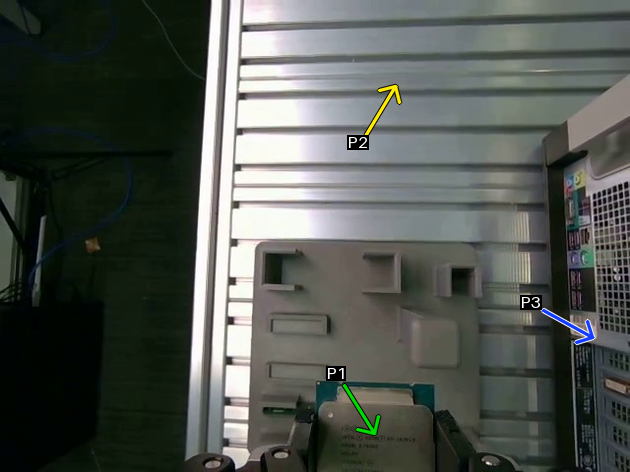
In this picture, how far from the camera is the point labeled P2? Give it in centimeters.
Around 40.5 cm
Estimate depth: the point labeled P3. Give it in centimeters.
Around 31.8 cm
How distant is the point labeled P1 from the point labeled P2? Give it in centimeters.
Around 36.3 cm
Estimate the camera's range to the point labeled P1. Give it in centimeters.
Around 12.8 cm
